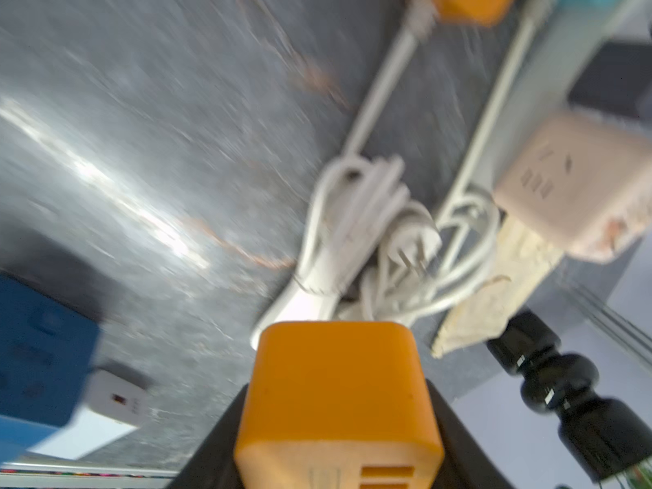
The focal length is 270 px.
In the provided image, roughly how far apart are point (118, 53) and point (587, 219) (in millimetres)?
220

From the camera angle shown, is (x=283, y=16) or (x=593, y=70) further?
(x=593, y=70)

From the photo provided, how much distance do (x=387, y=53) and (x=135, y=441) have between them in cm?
37.8

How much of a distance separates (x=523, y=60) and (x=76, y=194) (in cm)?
25.8

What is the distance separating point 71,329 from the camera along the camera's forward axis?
0.518ft

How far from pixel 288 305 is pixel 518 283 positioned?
11.77 inches

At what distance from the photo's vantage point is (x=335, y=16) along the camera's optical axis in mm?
124

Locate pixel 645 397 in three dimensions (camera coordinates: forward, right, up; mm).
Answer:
(531, 626, -281)

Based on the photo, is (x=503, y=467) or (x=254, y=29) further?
(x=503, y=467)

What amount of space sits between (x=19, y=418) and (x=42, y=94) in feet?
0.426

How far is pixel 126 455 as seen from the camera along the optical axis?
0.936 ft

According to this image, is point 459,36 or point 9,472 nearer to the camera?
point 459,36

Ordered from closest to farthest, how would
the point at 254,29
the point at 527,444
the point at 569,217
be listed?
1. the point at 254,29
2. the point at 569,217
3. the point at 527,444

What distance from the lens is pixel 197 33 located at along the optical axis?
0.368 feet

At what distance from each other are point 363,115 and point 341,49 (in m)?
0.032

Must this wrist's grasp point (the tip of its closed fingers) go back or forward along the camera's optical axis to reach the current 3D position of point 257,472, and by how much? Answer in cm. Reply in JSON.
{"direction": "back", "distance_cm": 3.1}

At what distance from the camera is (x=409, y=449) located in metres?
0.061

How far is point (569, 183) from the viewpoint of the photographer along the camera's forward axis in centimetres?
14.1

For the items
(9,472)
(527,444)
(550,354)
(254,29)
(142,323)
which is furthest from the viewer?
(527,444)

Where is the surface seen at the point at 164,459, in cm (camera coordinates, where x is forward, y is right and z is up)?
(31.6, -18.4, -22.9)

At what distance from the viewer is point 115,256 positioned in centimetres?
15.7

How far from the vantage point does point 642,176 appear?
4.67 inches

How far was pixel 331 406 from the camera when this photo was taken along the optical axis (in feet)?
0.211

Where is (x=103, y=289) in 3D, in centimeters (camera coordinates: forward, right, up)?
(16.6, -13.3, -2.5)

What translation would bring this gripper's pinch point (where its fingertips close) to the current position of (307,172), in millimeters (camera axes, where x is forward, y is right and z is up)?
(69, -12, 90)

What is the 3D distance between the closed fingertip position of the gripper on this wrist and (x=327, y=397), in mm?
34

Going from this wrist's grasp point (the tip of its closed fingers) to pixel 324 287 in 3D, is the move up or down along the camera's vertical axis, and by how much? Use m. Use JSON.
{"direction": "up", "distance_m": 0.021}
